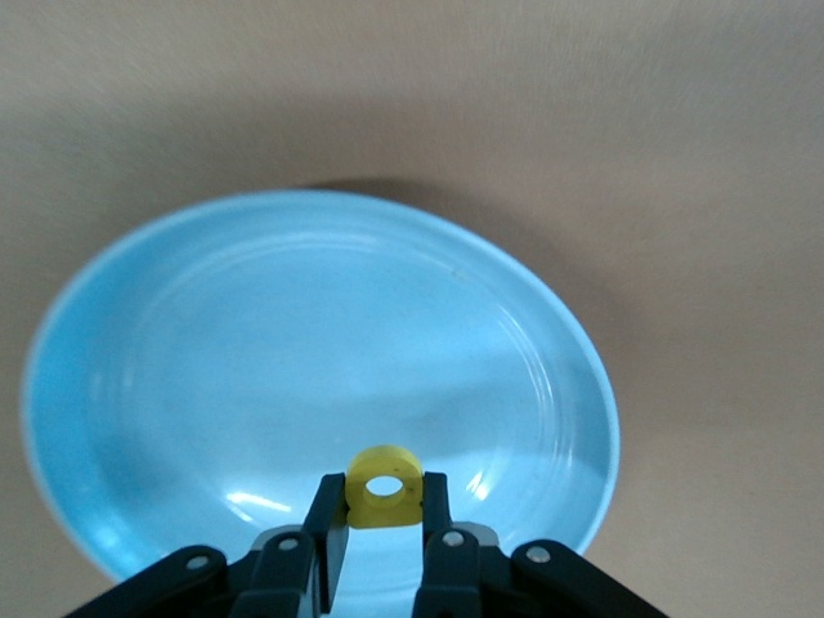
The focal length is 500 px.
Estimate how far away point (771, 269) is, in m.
0.160
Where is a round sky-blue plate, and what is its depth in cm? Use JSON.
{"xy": [155, 386], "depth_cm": 18.0}
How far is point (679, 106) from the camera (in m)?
0.140
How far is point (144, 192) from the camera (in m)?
0.151
